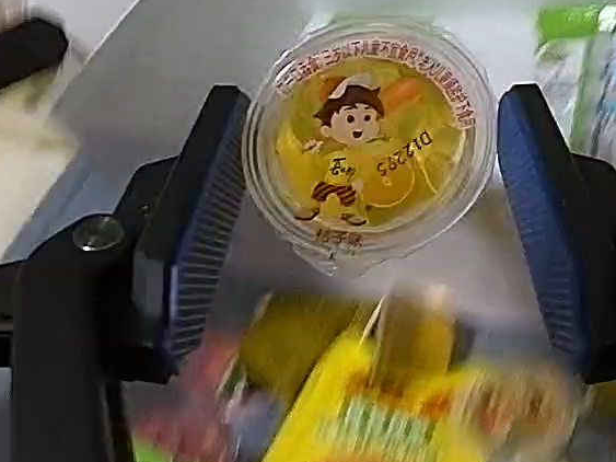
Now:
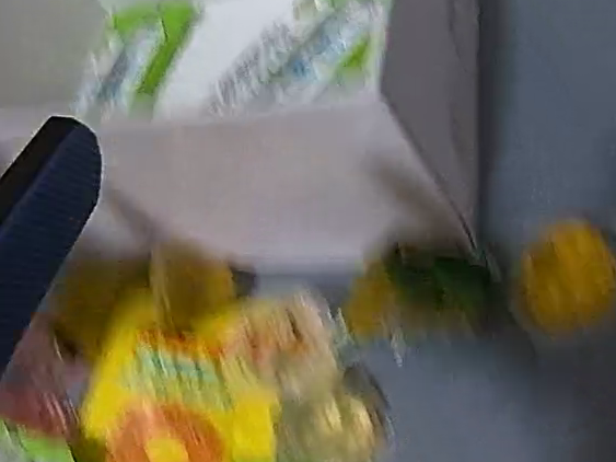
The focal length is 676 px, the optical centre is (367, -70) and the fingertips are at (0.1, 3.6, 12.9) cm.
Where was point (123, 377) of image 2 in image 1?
[320, 427]
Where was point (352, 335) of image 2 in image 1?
[592, 412]
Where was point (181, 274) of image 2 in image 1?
[403, 324]
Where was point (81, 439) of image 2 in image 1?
out of view
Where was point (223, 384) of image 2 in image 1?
[431, 445]
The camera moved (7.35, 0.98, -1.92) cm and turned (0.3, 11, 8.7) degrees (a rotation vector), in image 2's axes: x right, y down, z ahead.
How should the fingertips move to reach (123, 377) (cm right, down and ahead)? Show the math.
Same point in image 1: (320, 427)
Lens distortion: too large to triangulate
Depth ≈ 22.3 cm
Right of the camera ≈ -10.2 cm
Down from the camera ≈ 18.6 cm
Offset = (right, down, depth) - fingertips = (-10.2, 18.6, 22.3) - (0.1, 3.6, 12.9) = (-10.3, 15.0, 9.4) cm
Between the fingers? no
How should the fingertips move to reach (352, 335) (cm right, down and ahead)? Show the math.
Same point in image 1: (592, 412)
Lens distortion: too large to triangulate
Depth ≈ 21.1 cm
Right of the camera ≈ -0.5 cm
Down from the camera ≈ 14.5 cm
Offset = (right, down, depth) - fingertips = (-0.5, 14.5, 21.1) - (0.1, 3.6, 12.9) = (-0.6, 10.9, 8.2) cm
Between the fingers? no
